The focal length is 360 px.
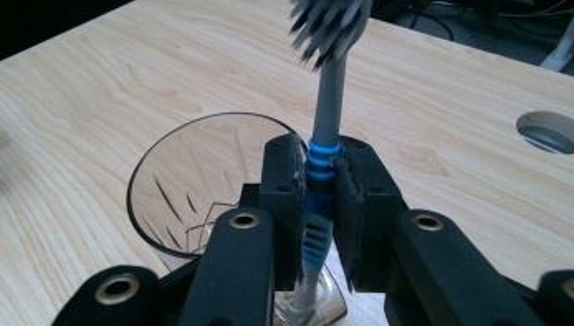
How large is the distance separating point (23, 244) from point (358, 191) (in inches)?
10.88

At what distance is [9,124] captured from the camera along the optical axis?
13.95 inches

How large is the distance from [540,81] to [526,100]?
0.034 meters

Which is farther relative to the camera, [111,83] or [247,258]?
[111,83]

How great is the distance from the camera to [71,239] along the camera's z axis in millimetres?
257

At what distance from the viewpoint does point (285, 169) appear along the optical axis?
0.088 m

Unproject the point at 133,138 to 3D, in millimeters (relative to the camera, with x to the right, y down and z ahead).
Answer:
(-139, -22, 324)

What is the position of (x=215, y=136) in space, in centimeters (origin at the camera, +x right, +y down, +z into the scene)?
(-3.5, -1.3, 18.0)

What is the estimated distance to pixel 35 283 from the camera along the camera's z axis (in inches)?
9.27

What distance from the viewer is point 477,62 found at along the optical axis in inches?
14.06

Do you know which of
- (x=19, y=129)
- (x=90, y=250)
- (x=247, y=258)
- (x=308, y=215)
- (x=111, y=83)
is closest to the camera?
(x=247, y=258)

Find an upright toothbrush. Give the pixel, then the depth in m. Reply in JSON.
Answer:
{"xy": [325, 111], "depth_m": 0.088}

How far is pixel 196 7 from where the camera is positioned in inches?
19.60

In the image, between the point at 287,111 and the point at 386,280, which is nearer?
the point at 386,280

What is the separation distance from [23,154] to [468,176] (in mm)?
377

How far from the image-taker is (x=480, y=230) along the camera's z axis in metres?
0.233

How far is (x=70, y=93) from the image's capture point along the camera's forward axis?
38.2 cm

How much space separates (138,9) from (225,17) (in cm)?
14.4
